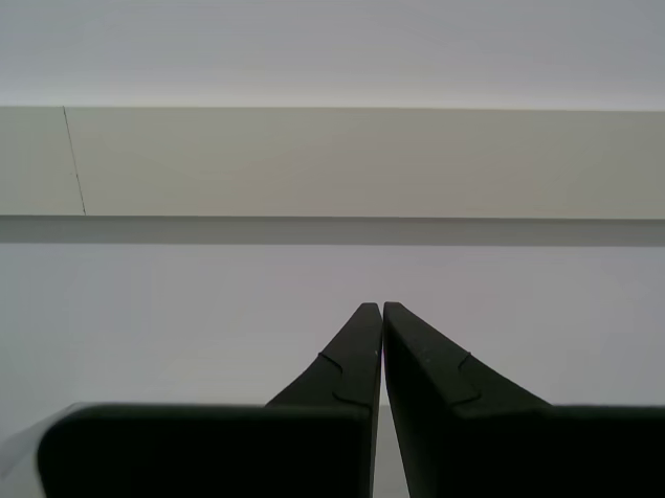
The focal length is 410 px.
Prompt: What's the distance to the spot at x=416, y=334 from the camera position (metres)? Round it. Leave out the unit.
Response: 0.08

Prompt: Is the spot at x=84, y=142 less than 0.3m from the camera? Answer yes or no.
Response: no

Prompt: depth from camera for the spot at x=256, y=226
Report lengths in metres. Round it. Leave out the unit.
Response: 0.50

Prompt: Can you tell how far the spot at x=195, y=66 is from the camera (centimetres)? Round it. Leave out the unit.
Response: 42

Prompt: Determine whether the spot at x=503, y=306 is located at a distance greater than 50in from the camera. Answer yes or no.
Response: no

